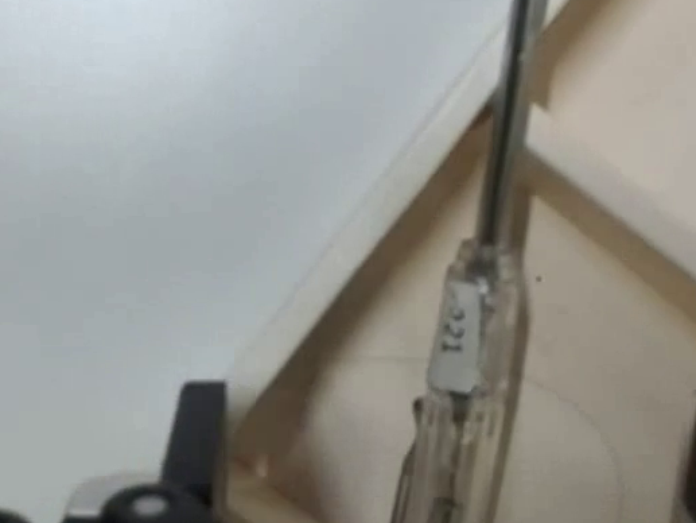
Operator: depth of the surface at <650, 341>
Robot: 7.9 inches.
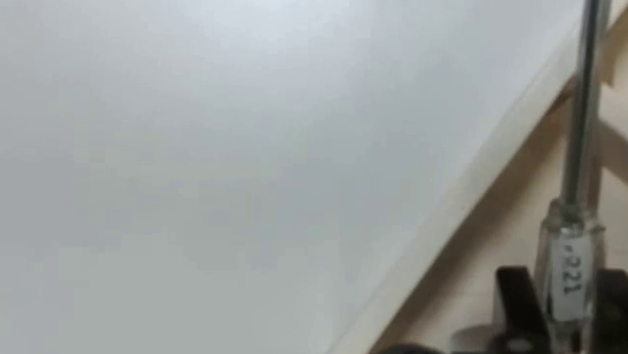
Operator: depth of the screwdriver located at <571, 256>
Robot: 5.9 inches.
